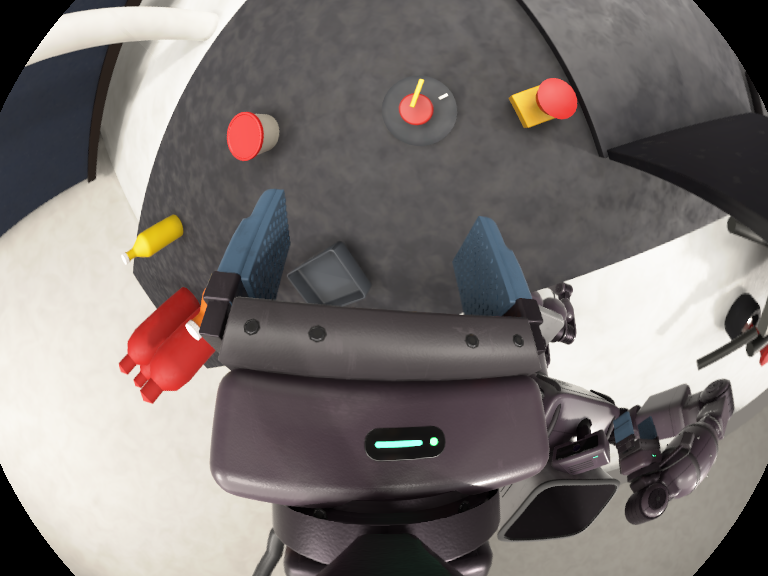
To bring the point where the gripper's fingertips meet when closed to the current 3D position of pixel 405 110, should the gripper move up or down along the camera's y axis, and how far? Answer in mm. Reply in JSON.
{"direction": "up", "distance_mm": 273}

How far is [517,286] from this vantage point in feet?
0.312

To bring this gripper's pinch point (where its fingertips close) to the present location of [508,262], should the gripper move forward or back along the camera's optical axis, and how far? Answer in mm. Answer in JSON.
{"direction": "back", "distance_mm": 25}

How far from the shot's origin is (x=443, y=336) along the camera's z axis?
0.069 meters

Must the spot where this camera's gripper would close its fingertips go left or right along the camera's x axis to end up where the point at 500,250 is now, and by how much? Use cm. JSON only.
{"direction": "right", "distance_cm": 5.5}

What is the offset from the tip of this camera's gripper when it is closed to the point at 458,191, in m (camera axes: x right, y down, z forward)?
(0.147, -0.157, 0.329)

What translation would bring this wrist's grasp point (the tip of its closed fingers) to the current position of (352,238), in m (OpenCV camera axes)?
(-0.072, -0.086, 0.462)

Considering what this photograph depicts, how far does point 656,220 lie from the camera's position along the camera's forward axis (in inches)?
12.32

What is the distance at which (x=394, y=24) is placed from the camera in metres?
0.288

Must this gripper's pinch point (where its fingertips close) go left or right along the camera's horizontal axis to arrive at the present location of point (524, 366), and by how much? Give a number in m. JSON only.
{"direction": "right", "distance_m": 0.045}

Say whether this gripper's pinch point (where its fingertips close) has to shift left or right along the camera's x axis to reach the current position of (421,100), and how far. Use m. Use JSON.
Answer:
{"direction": "right", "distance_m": 0.065}

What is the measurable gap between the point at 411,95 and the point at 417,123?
5.3 centimetres

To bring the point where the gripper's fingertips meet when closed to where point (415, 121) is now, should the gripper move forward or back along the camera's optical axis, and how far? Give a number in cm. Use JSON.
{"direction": "forward", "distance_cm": 24.1}

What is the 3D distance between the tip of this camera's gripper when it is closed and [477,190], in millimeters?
397

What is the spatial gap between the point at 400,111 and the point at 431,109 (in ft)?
0.177

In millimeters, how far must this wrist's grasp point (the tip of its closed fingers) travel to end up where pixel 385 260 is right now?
472

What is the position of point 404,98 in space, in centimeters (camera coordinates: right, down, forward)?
(3.5, -32.3, 34.9)

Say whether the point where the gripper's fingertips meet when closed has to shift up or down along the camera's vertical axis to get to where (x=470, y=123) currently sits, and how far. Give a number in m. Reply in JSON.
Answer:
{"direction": "up", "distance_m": 0.265}

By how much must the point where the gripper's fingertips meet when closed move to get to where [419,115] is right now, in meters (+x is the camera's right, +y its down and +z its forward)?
(0.062, -0.262, 0.233)

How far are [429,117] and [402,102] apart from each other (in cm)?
5.4
